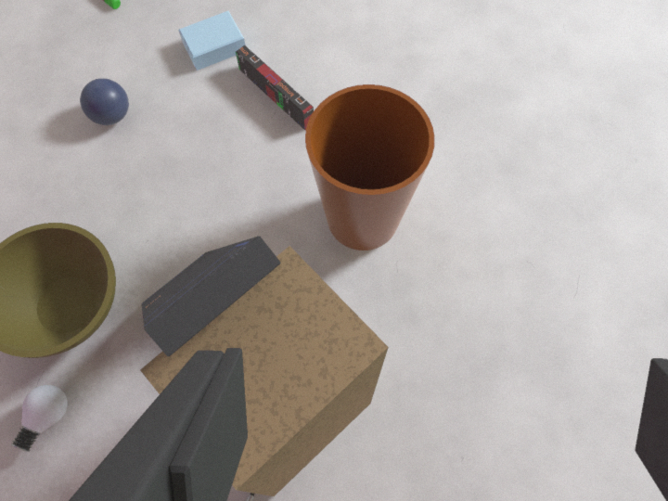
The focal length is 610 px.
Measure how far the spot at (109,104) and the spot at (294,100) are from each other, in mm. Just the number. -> 130
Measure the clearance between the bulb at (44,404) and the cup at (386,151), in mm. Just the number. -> 193
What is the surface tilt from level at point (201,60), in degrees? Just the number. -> 90
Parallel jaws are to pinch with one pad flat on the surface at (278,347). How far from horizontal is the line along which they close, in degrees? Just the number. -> 90
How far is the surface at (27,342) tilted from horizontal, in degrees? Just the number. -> 59
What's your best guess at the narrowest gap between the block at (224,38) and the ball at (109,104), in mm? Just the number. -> 56
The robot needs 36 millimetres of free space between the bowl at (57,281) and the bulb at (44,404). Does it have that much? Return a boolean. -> false
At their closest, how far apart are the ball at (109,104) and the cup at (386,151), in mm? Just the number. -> 162
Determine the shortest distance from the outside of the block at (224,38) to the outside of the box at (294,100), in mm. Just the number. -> 11
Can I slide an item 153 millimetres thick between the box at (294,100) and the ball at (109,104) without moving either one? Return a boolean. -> false
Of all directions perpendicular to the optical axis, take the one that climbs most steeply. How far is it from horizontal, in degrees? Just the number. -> 23
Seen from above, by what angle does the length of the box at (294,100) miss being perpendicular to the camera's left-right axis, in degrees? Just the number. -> 42
